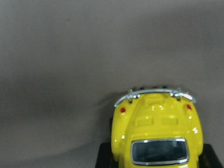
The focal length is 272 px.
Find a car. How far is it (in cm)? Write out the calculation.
Location: (155, 148)
Endpoints: (111, 144), (203, 144)
Size in pixels = 203 − 111 = 92 px
Physical size ≈ 4.6 cm
Depth = focal length × physical size / size in pixels = 272 × 4.6 / 92 = 13.6 cm
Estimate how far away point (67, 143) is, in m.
0.159
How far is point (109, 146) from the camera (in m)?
0.149
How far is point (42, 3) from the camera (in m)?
0.139
